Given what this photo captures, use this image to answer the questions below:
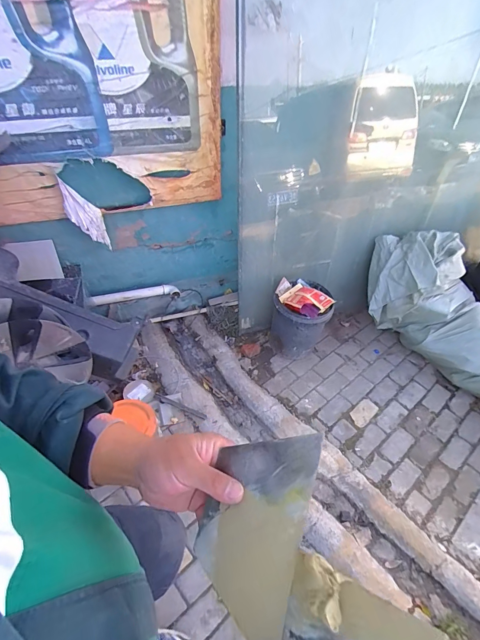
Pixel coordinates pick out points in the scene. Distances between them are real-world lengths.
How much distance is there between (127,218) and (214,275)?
607mm

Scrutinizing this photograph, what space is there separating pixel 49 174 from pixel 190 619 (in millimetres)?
1762

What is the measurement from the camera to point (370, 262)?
6.410 ft

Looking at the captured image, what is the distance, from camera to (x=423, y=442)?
1584mm

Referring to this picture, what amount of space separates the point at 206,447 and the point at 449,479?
1605mm

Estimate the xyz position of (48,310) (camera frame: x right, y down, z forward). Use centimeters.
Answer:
(-79.1, -3.9, 135.8)

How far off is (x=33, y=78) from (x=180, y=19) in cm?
54.2

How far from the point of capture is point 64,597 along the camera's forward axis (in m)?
0.240

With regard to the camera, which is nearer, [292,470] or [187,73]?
[292,470]

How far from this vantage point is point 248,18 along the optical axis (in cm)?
116.6

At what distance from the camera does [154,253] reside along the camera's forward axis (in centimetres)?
181.6

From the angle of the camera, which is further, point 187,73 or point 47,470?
point 187,73

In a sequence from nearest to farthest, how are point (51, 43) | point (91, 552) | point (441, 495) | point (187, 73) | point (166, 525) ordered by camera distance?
point (91, 552), point (166, 525), point (51, 43), point (187, 73), point (441, 495)

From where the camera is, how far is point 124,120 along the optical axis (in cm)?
132.7

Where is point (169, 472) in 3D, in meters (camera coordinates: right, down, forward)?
(-0.069, 0.149, 0.317)

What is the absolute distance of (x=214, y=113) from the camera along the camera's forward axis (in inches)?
56.00

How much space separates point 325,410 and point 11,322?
1408mm

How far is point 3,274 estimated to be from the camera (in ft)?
4.195

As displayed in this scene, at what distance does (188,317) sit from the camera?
6.639 ft

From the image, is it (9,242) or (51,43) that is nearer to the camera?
(51,43)

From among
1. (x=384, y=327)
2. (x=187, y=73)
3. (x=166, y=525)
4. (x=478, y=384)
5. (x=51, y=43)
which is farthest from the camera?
(x=384, y=327)

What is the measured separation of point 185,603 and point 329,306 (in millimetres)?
1320

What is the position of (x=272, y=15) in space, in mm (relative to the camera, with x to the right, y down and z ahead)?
(113, -1066, 1185)
